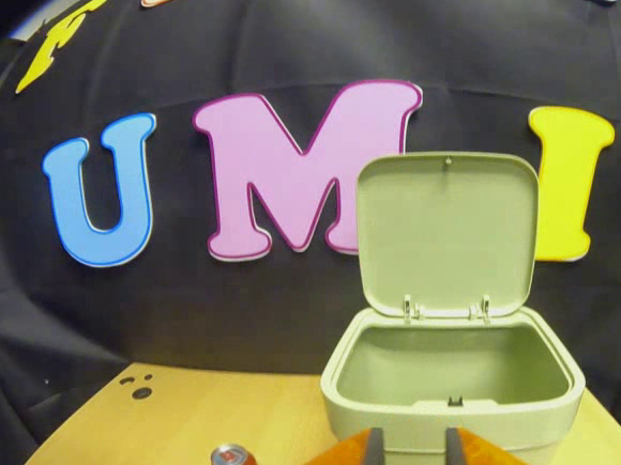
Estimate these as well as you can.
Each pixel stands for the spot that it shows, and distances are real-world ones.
distance from the spot at (232, 165) to the spot at (510, 362) = 501 mm
the spot at (510, 362) range from camera = 316 mm
farthest of the spot at (270, 184) and the spot at (481, 229) = the spot at (270, 184)
